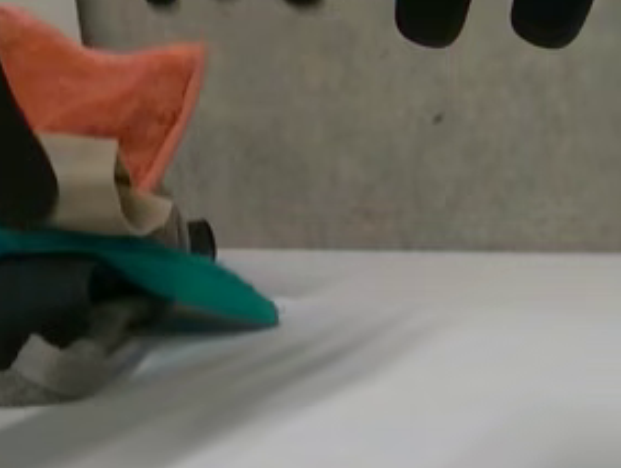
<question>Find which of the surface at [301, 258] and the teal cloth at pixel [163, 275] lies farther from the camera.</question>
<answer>the surface at [301, 258]</answer>
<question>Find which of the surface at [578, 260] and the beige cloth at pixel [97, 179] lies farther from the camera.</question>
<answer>the surface at [578, 260]</answer>
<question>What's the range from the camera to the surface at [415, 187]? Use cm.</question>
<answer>67.3 centimetres</answer>
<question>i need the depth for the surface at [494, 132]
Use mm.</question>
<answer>629 millimetres</answer>
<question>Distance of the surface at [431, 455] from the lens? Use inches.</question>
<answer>11.1 inches</answer>
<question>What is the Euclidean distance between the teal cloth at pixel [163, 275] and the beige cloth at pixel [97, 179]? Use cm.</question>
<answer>6.3 centimetres</answer>
